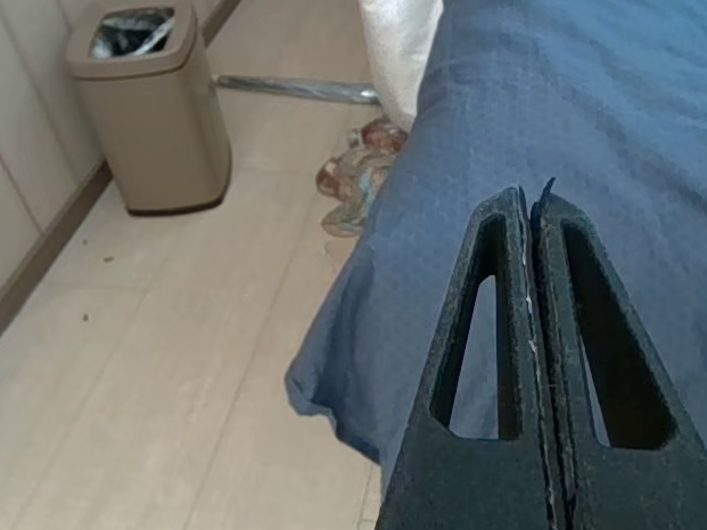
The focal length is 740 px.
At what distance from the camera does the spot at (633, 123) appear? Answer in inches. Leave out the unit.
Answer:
16.8
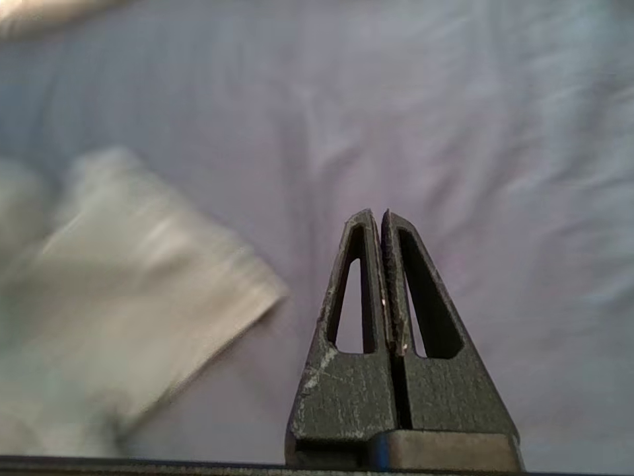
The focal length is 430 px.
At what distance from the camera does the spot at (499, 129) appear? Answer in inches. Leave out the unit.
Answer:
19.4
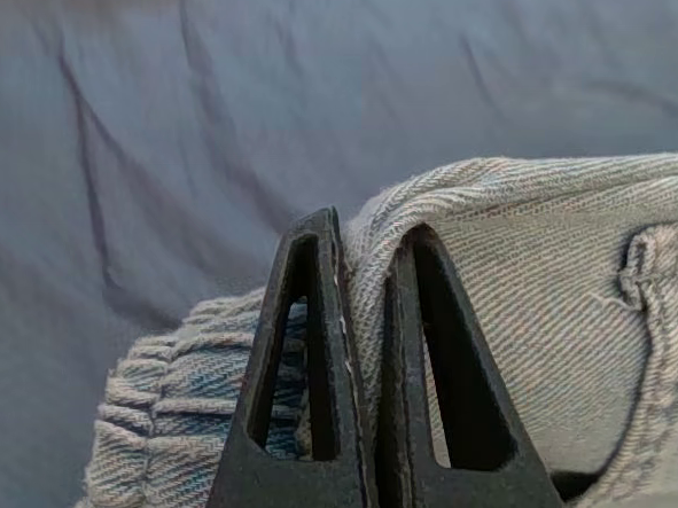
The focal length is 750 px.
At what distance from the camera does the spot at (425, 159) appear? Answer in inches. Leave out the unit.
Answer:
19.2
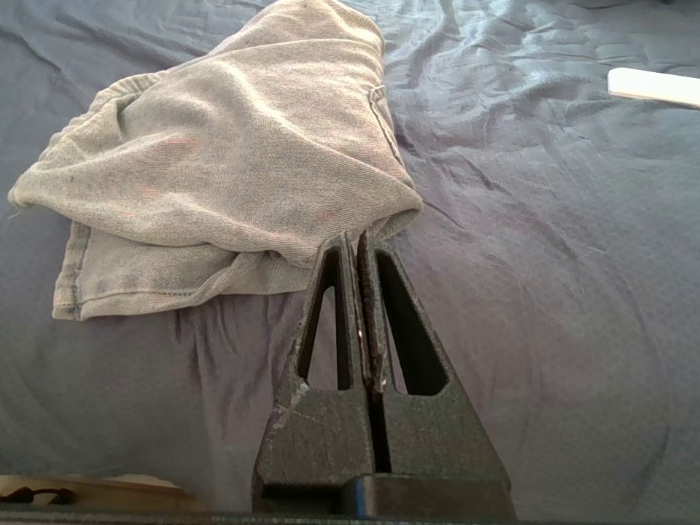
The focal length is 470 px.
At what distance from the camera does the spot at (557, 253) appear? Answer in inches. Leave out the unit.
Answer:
14.5
